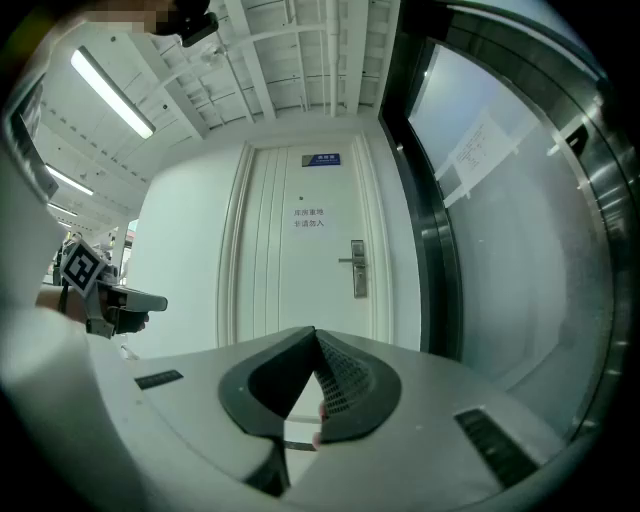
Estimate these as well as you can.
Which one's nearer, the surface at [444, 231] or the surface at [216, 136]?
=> The surface at [444, 231]
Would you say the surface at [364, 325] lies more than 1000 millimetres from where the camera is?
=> No
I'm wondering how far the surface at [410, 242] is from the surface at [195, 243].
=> 1460 millimetres
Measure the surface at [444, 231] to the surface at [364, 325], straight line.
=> 725 millimetres
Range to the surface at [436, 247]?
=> 777 millimetres
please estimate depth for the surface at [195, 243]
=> 897 millimetres
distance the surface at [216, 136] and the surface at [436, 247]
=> 2253 millimetres
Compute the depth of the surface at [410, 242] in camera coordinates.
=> 868 millimetres
